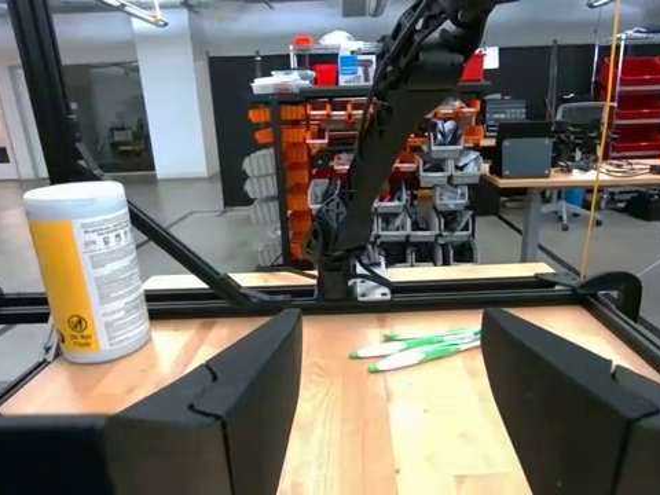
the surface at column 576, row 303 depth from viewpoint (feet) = 2
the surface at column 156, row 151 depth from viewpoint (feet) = 18
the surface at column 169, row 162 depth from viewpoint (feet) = 18
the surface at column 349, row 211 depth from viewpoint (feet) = 2
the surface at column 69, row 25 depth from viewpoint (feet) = 16
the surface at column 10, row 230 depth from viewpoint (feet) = 14
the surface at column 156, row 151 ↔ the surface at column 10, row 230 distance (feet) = 6
